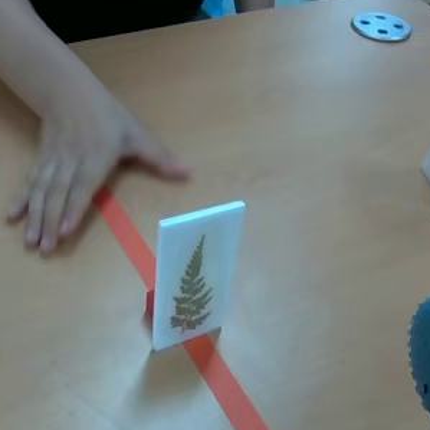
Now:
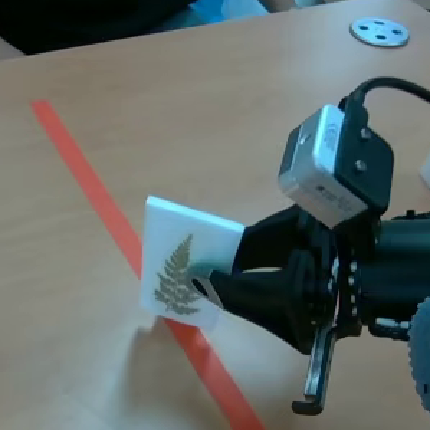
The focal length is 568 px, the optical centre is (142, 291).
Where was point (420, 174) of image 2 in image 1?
[422, 170]
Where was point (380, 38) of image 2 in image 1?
[381, 32]
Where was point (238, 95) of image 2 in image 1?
[239, 91]
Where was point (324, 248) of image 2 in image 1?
moved
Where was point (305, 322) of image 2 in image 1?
moved
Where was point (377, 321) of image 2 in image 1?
moved
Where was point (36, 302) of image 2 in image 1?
[37, 299]
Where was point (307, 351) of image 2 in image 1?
moved
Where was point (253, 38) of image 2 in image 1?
[254, 33]
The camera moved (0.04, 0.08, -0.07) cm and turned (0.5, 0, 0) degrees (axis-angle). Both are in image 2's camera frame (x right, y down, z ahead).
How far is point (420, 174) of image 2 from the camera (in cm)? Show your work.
Same point in image 1: (422, 170)
Lens distortion: small
Corrected for the turn = (422, 170) rotated by (-0.5, 0, 0) degrees = (421, 175)
Shift in x = 421 − 420 = 1 px, too small to triangulate
Estimated depth ≈ 54.0 cm
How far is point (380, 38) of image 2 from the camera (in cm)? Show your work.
Same point in image 1: (381, 32)
Lens distortion: small
Corrected for the turn = (381, 32) rotated by (-0.5, 0, 0) degrees = (380, 38)
Shift in x = 380 − 380 = 0 px, too small to triangulate
Estimated depth ≈ 71.4 cm
